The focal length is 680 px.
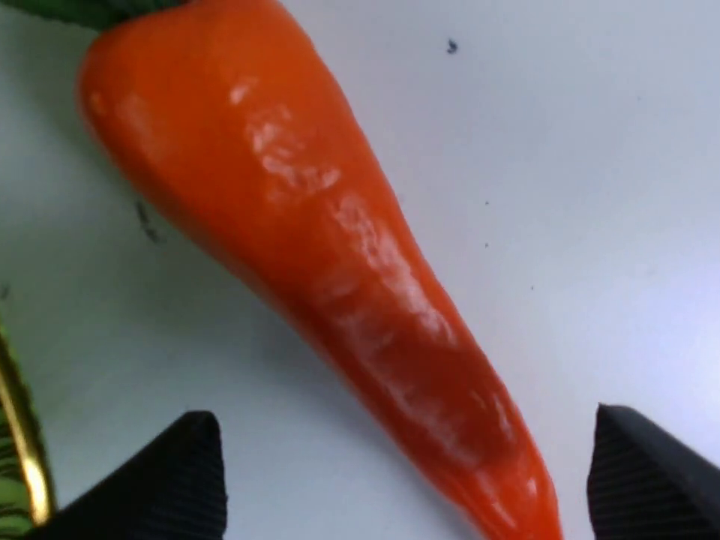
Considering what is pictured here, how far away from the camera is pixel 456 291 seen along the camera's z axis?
164mm

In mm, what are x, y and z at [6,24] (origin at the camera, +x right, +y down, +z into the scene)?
(-74, -52, 148)

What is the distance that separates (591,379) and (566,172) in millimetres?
53

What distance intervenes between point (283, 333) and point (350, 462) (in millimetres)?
36

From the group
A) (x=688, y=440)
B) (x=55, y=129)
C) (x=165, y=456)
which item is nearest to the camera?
(x=165, y=456)

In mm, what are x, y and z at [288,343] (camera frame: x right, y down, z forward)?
(-17, 18, 164)

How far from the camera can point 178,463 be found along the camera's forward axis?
0.313ft

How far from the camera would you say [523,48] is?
6.13 inches

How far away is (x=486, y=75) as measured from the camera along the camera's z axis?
156mm

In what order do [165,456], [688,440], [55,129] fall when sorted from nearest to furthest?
1. [165,456]
2. [55,129]
3. [688,440]

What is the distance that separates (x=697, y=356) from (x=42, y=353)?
0.160 meters

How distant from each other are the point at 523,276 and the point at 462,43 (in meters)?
0.056

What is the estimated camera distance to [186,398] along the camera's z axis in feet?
0.535

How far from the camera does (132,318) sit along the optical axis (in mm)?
159

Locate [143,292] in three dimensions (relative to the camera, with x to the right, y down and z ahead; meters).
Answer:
(-0.050, 0.005, 0.159)

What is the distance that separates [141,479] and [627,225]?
0.415 ft

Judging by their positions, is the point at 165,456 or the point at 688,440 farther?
the point at 688,440

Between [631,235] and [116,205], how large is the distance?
0.122m

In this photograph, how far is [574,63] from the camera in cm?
15.8

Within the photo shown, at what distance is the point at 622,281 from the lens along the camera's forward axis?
6.58 inches

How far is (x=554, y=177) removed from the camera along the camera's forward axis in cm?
16.1

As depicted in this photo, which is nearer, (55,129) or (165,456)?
(165,456)
